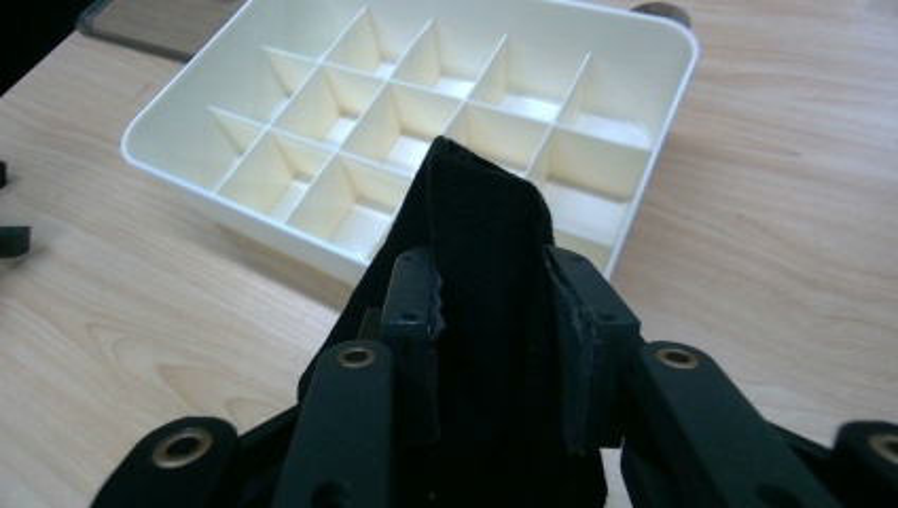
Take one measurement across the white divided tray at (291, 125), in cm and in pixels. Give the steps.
Real size ≈ 33.9 cm
Edge pixels: (123, 141), (661, 141)
Apparent size = 661 − 123 = 538 px
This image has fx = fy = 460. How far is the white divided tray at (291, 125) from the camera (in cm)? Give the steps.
Depth = focal length × real size / apparent size = 460 × 33.9 / 538 = 29.0 cm
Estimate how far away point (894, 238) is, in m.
0.255
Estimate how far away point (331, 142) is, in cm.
34.9
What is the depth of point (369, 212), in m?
0.314
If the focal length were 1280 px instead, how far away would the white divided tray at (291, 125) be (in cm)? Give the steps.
Depth = focal length × real size / apparent size = 1280 × 33.9 / 538 = 80.7 cm
